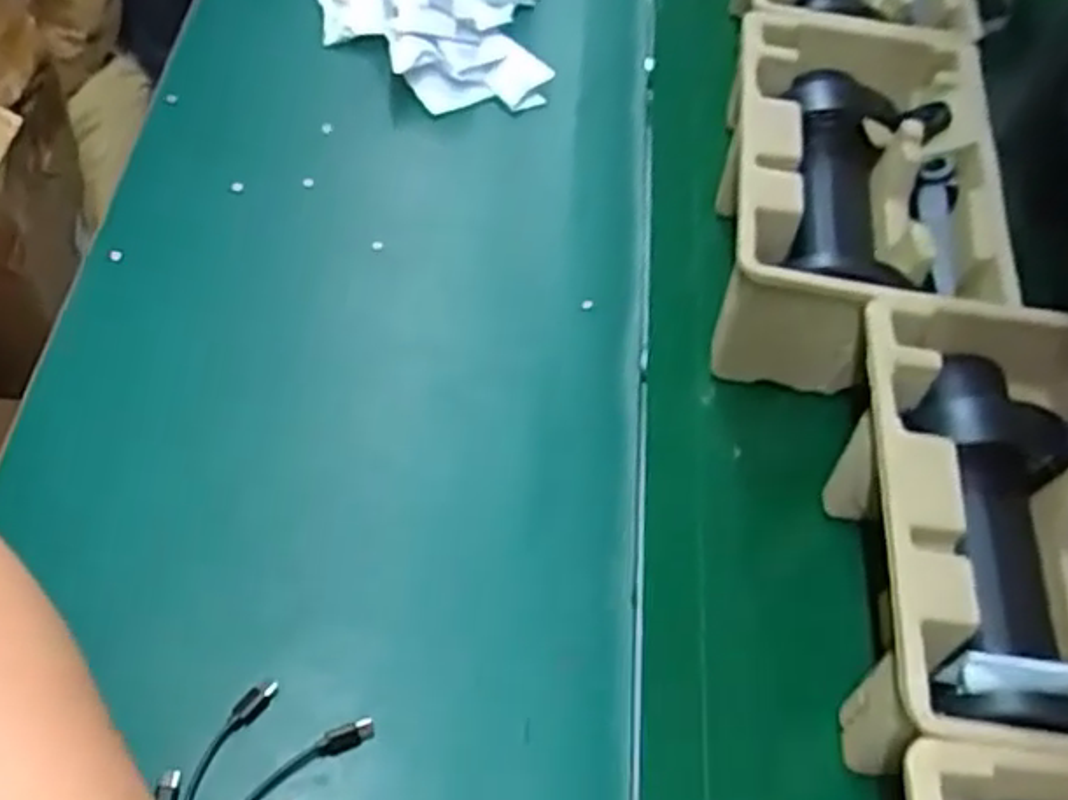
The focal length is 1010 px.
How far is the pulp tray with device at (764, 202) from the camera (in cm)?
62.0
